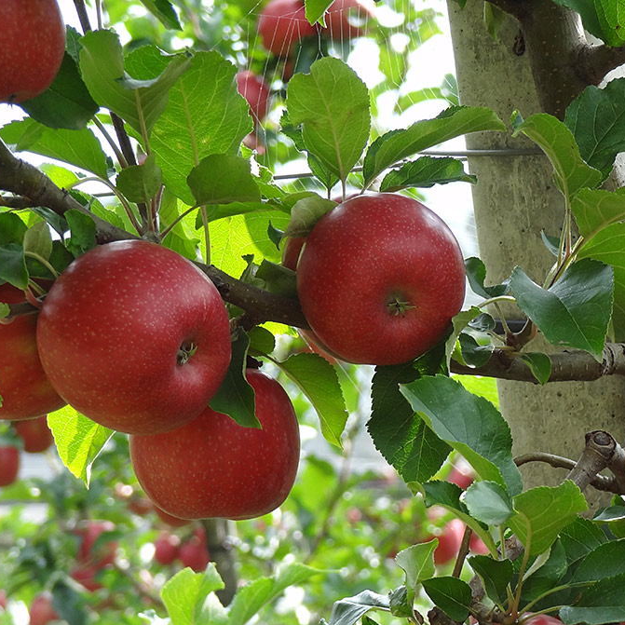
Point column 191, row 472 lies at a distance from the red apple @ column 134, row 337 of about 0.105 metres.
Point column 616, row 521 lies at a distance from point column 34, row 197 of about 0.335 metres.
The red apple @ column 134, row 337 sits 0.594 metres from the camera.
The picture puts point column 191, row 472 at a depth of 0.675 metres.
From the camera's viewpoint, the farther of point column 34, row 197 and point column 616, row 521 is point column 616, row 521.
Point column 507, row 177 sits 0.831 metres from the camera.
